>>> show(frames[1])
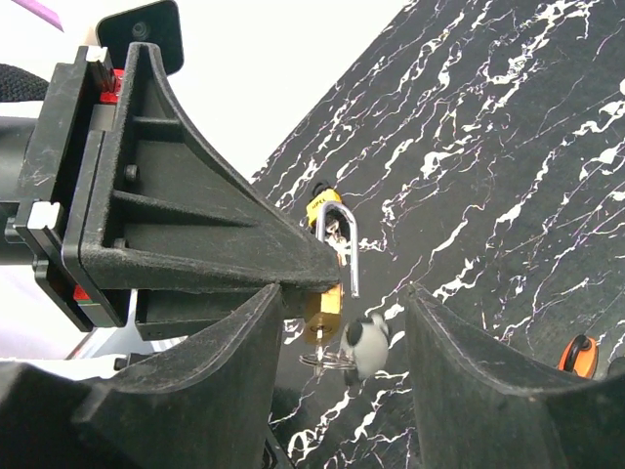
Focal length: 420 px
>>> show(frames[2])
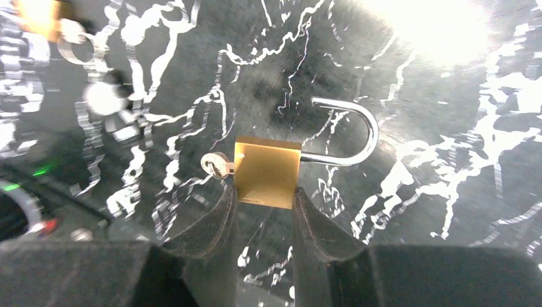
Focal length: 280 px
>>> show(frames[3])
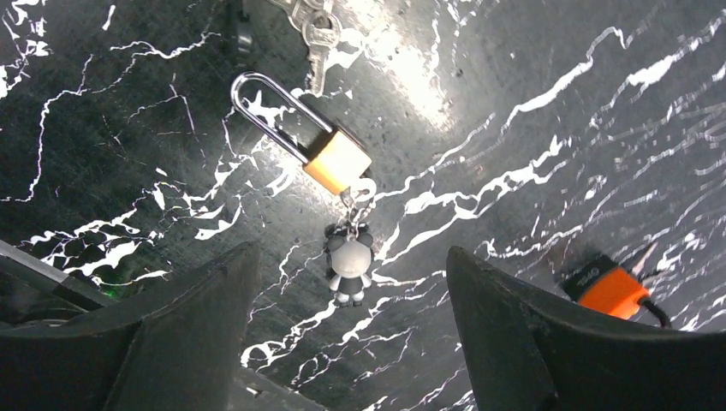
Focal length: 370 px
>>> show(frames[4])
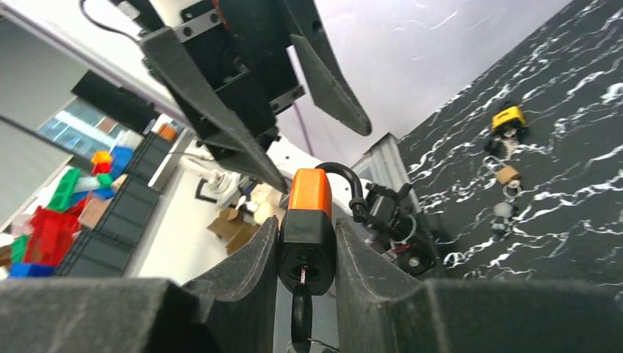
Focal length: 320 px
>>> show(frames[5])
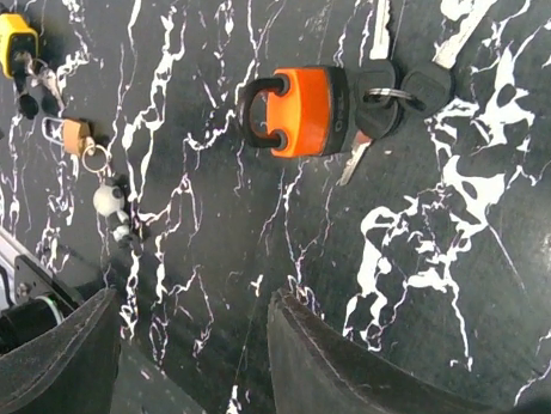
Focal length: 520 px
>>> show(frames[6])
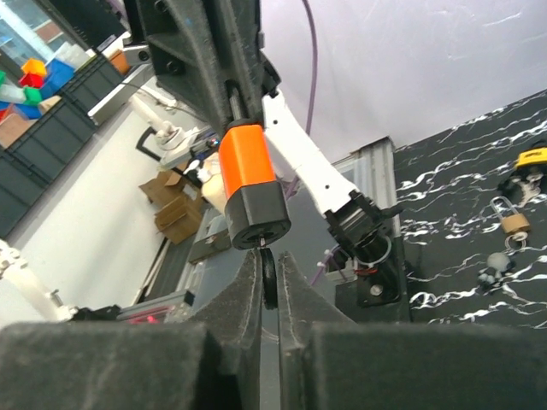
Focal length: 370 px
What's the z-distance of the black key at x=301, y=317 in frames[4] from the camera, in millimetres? 111
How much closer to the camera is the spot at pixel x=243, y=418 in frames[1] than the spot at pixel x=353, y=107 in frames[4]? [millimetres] 112
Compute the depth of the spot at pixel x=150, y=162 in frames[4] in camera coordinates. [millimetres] 2774
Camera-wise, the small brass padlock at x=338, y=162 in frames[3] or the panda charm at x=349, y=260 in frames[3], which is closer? small brass padlock
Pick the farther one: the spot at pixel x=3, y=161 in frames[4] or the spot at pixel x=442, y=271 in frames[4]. spot at pixel x=3, y=161 in frames[4]
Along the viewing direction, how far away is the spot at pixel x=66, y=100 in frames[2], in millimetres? 232
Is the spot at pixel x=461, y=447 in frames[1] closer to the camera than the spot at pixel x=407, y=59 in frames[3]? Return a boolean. true
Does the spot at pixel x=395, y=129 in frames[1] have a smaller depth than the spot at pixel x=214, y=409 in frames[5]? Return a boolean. false
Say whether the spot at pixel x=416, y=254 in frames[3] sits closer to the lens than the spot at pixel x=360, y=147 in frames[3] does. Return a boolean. false
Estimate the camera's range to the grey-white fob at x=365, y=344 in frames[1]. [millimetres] 442
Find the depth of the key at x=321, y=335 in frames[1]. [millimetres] 166
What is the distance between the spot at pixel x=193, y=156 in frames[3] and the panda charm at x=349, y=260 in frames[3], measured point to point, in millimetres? 109
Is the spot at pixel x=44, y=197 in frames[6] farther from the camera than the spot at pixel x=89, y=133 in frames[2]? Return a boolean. true
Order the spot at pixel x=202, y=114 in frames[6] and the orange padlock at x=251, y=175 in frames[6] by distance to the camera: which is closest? orange padlock at x=251, y=175 in frames[6]
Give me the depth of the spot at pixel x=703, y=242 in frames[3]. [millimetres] 322
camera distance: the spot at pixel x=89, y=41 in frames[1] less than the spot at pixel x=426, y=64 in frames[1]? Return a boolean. true
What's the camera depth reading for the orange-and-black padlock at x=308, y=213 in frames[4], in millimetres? 127
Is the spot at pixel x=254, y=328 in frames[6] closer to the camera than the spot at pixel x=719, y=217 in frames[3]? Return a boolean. true
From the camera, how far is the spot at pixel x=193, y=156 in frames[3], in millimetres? 197
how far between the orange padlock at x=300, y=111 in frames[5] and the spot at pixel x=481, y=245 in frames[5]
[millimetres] 104
